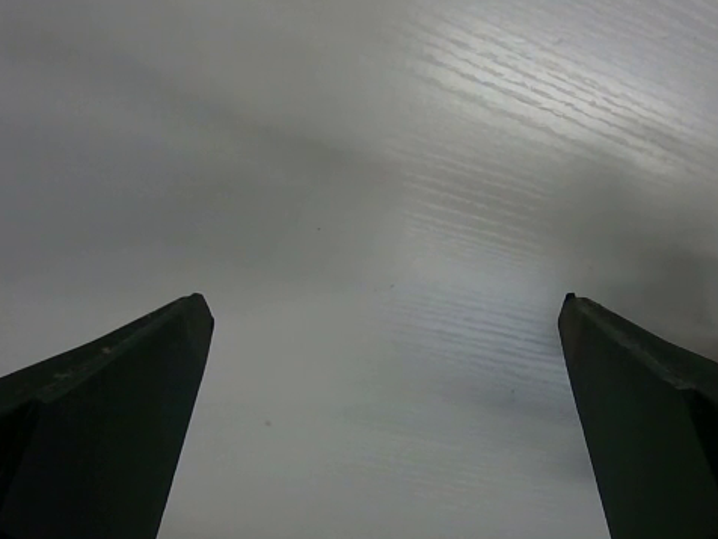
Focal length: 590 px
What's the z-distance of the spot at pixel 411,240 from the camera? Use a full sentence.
The spot at pixel 411,240 is at a depth of 9.7 inches.
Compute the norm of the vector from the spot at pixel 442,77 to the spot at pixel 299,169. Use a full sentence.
The distance separating the spot at pixel 442,77 and the spot at pixel 299,169 is roughly 2.6 inches.
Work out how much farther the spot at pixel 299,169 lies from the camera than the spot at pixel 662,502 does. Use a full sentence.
Compared with the spot at pixel 662,502, the spot at pixel 299,169 is farther from the lens by 5.6 inches.
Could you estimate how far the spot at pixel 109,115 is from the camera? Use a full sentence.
The spot at pixel 109,115 has a depth from the camera of 8.5 inches.
